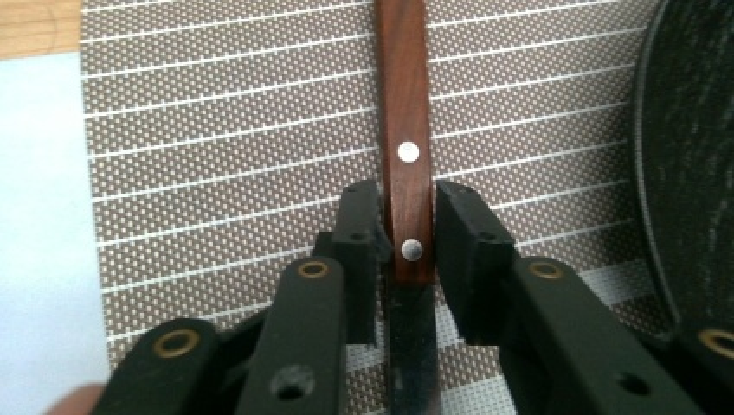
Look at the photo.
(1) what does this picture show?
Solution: a black gripper is positioned around a tool with a riveted wooden handle on a striped woven mat, with a black curved object off to the right.
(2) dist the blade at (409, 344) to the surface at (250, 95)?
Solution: 8.6 centimetres
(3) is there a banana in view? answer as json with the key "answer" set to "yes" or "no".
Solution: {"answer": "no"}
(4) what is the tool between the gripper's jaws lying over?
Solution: a brown and white striped mat
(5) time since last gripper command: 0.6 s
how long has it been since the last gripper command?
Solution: it's been 0.6 s since the last gripper command.
